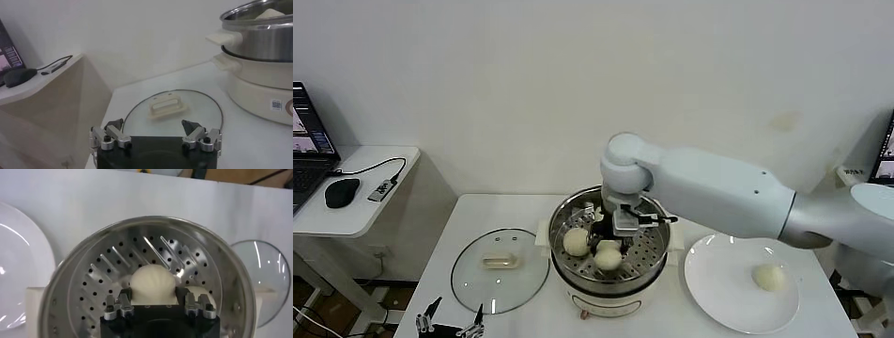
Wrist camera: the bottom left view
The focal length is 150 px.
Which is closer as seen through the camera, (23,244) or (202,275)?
(202,275)

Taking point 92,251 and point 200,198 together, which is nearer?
point 92,251

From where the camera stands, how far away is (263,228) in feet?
1.451

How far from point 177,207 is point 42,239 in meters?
0.344

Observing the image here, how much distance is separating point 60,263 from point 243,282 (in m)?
0.243

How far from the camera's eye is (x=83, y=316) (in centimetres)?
26.3

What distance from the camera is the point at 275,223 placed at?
44.5 centimetres

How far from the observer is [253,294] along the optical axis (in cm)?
21.2

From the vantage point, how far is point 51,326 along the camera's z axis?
204 mm

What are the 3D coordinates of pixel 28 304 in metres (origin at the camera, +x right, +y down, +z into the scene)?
(-0.163, 0.065, 0.204)

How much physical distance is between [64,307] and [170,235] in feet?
0.692

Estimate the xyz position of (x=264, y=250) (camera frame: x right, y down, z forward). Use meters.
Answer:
(0.349, -0.019, 0.448)

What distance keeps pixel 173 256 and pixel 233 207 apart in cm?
28.9

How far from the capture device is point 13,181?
1.128ft

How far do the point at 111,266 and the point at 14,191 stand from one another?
0.313 meters

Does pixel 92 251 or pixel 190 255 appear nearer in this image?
pixel 92 251

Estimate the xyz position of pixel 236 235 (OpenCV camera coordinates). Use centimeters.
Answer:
(25.8, -5.9, 43.5)

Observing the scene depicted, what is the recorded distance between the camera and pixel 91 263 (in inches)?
9.80

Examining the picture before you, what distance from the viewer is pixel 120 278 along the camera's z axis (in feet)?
0.847

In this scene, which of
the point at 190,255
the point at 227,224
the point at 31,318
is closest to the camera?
the point at 31,318

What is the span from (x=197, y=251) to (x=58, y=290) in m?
0.231

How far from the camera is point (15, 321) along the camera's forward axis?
0.372 m

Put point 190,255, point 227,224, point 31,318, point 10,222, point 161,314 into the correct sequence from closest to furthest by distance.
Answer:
point 161,314 < point 31,318 < point 190,255 < point 10,222 < point 227,224
